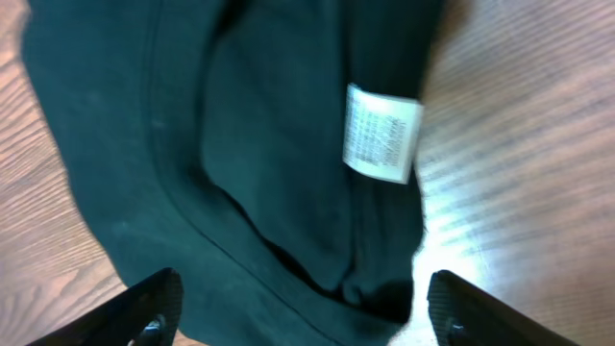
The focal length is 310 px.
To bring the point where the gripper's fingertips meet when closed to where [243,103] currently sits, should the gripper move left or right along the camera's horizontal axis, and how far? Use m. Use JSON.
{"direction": "left", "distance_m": 0.032}

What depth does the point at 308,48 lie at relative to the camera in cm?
14.6

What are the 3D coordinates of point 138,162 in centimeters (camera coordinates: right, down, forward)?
(-10.6, -0.6, 19.9)

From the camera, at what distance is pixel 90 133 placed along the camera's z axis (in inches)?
8.04

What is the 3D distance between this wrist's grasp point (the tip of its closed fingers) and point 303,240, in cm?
7.6

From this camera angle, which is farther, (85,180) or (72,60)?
(85,180)

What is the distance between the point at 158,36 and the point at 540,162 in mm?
202

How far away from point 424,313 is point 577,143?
0.405ft

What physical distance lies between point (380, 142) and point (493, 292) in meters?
0.111

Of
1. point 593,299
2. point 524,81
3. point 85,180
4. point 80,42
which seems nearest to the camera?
point 524,81

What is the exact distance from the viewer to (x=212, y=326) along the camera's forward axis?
225mm

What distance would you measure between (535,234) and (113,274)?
0.307 m

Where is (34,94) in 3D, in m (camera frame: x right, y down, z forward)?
(-0.191, -0.054, 0.218)

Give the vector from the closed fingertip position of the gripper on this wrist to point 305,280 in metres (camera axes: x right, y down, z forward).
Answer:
(0.000, 0.028, 0.085)

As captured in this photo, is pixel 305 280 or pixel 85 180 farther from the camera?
pixel 85 180

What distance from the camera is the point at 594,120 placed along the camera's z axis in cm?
13.4

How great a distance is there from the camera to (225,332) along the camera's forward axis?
22.3 cm

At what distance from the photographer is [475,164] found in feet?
0.505

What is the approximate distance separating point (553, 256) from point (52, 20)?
0.310 meters

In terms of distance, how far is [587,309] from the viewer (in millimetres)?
162

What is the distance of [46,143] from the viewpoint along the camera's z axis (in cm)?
23.4

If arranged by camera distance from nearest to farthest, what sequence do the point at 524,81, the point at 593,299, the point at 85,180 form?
the point at 524,81 → the point at 593,299 → the point at 85,180

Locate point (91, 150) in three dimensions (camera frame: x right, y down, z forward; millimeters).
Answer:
(-144, -14, 209)

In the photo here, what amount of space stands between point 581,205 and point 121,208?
0.270 metres

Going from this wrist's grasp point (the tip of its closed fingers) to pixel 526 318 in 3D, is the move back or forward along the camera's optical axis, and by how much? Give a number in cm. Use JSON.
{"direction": "back", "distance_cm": 3.2}

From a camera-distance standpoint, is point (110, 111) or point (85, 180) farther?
point (85, 180)

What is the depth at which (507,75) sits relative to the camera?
0.450 ft
